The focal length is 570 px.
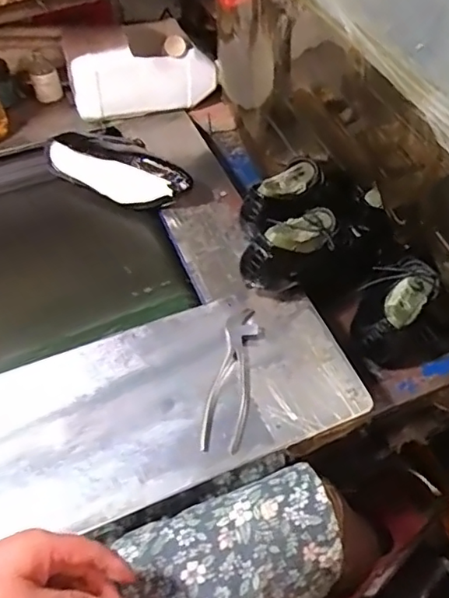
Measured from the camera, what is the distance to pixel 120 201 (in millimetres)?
920

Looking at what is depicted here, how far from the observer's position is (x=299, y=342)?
735mm

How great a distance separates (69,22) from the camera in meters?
1.039

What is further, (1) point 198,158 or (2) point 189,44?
(1) point 198,158

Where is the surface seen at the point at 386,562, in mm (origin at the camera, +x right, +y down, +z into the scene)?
(264, 427, 945)

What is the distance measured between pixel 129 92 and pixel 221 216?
313 millimetres

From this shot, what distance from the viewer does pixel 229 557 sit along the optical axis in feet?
1.756

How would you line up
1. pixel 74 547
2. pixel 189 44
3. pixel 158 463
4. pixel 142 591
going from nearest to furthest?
pixel 74 547, pixel 142 591, pixel 158 463, pixel 189 44

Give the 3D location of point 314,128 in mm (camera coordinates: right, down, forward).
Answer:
(158, -299, 973)

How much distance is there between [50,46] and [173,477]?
2.725ft

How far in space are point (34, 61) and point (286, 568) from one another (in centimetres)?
93.0

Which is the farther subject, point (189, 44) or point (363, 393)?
point (189, 44)

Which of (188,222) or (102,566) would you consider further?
(188,222)

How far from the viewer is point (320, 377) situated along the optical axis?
27.60 inches

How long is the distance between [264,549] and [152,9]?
0.954 m

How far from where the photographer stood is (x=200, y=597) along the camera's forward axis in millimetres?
523

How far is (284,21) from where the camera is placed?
877 millimetres

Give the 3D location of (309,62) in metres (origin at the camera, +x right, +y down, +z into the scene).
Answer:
(0.149, -0.415, 0.966)

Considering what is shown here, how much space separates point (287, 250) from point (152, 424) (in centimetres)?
26.7

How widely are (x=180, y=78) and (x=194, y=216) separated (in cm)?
29.3

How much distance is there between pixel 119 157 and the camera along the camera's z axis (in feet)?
2.877

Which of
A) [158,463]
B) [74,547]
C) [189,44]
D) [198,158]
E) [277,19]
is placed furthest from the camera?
[198,158]

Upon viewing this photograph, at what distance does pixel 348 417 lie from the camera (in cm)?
66.7
